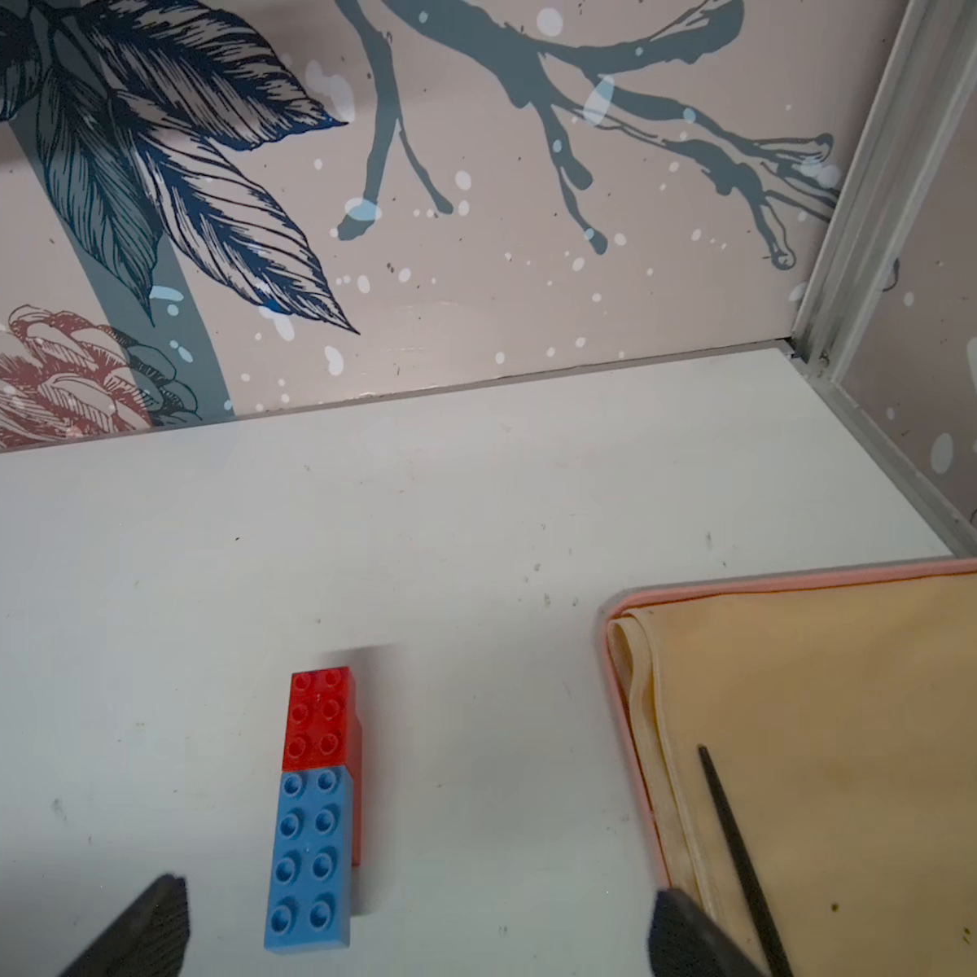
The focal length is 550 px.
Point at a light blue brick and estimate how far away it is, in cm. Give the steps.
Position in the image: (310, 856)
Opposite edges: (273, 857), (351, 861)
Size in the image = √((351 − 273)² + (861 − 857)²) = 78 px
True size ≈ 3.4 cm
Distance = focal length × true size / size in the image = 550 × 3.4 / 78 = 24.0 cm
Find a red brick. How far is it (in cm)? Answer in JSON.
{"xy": [320, 718], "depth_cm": 28.1}
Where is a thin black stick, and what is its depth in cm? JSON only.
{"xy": [738, 856], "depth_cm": 24.5}
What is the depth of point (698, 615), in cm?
31.2
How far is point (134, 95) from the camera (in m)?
0.41
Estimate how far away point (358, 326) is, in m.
0.53
